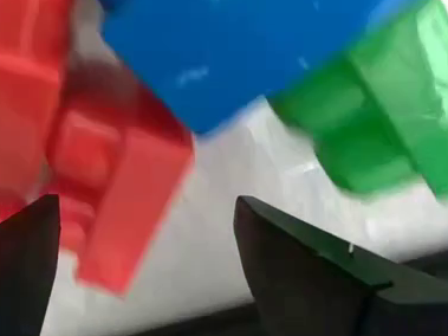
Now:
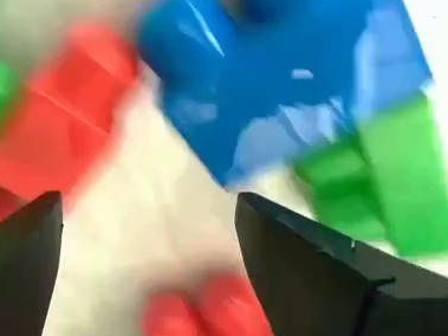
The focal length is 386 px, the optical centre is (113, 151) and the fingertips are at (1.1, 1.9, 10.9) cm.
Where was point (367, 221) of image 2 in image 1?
[388, 163]
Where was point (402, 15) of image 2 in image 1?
out of view
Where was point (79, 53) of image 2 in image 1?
out of view
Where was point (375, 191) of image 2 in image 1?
[391, 126]
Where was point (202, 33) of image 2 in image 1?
out of view
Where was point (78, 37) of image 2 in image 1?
out of view
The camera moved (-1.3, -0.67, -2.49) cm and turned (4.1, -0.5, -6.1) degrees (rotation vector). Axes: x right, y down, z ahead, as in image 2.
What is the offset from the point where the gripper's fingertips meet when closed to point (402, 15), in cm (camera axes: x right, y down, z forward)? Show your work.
Match in image 1: out of view, so can't triangulate
Depth ≈ 9.7 cm
Right of the camera ≈ 7.4 cm
Down from the camera ≈ -3.5 cm
From the fingertips = (right, down, depth) - fingertips = (7.4, -3.5, 9.7) - (1.1, 1.9, 10.9) = (6.3, -5.4, -1.2) cm
Would the fingertips close on that exact spot? no
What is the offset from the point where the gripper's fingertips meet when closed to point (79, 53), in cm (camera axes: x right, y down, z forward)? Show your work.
Match in image 1: out of view, so can't triangulate
Depth ≈ 11.1 cm
Right of the camera = (x - centre x) · depth / focal length = (79 - 113) · 11.1 / 386 = -1.0 cm
Down from the camera = (y - centre y) · depth / focal length = (53 - 151) · 11.1 / 386 = -2.8 cm
From the fingertips = (right, down, depth) - fingertips = (-1.0, -2.8, 11.1) - (1.1, 1.9, 10.9) = (-2.1, -4.7, 0.2) cm
Would the fingertips close on that exact spot? no
